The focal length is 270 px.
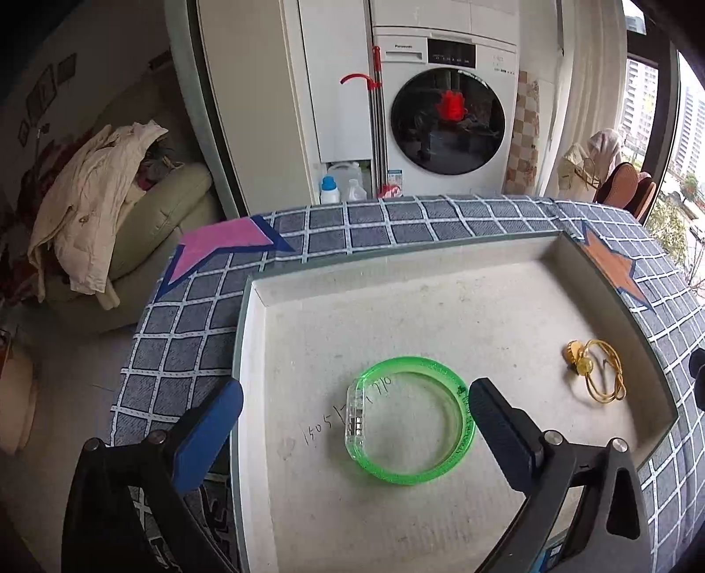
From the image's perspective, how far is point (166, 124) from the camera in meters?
0.68

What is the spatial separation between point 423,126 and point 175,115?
38.48 inches

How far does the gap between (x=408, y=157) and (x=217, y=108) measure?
2.525ft

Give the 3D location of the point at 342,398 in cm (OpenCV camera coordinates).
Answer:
(-0.8, 6.0, 16.0)

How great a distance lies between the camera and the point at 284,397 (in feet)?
0.54

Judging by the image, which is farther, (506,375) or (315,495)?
(506,375)

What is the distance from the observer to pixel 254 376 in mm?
161

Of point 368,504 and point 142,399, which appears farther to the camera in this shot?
point 142,399

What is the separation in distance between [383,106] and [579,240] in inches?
33.35

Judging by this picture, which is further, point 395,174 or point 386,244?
point 395,174

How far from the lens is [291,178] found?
0.84m

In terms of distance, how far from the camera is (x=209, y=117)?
2.087 feet

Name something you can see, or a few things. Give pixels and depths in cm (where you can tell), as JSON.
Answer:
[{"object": "tray", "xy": [445, 282], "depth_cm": 21.3}, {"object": "green bangle", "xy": [410, 419]}]

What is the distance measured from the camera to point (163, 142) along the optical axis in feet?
2.35

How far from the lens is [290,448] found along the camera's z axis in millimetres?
141

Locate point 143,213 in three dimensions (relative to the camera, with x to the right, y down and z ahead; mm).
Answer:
(-604, -251, 572)

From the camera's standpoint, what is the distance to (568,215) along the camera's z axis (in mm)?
276

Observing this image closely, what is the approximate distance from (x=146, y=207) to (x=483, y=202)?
2.709ft
